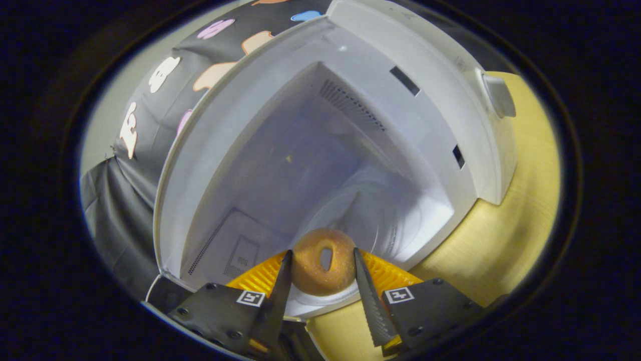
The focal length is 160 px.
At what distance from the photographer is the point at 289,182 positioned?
32.9 centimetres

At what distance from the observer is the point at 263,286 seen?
0.248 ft

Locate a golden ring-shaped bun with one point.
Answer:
(308,273)

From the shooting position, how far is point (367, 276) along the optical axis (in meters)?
0.09

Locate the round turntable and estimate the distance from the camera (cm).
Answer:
(395, 220), 18.2 cm

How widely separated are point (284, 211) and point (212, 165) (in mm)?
288

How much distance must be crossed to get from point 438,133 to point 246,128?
0.395ft

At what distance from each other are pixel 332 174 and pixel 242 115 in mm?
281

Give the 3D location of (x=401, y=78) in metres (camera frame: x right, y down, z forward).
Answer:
(0.048, -0.072, 0.067)

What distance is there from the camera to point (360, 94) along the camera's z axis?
0.244 ft

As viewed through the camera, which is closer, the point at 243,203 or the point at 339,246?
the point at 339,246

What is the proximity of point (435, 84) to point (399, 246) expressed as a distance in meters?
0.18

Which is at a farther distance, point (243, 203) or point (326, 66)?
point (243, 203)

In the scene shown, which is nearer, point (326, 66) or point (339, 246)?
point (326, 66)

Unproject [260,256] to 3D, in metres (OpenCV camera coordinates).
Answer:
(-0.131, 0.174, 0.290)

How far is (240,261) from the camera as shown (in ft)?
0.79

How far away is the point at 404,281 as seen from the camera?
7.4 centimetres

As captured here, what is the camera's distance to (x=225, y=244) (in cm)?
24.1

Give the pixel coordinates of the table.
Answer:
(520, 210)

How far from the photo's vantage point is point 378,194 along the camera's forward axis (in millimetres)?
235
